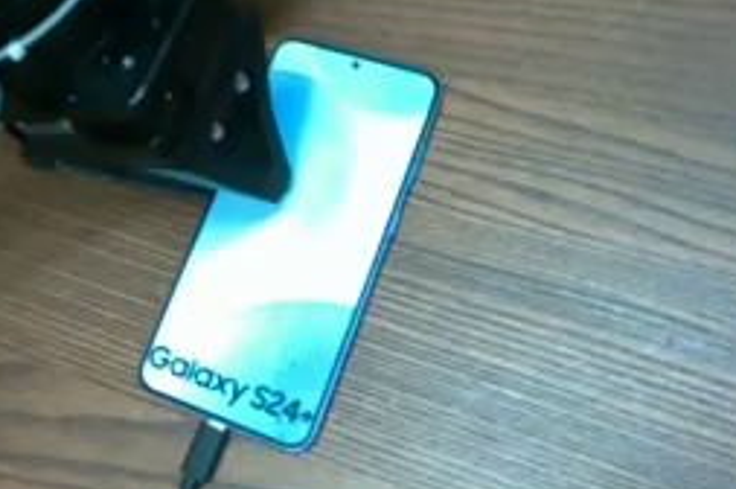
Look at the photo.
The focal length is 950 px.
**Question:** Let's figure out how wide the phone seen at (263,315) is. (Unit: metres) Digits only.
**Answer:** 0.07

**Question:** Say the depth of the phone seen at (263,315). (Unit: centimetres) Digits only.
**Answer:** 37

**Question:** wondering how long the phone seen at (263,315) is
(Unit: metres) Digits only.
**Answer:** 0.16

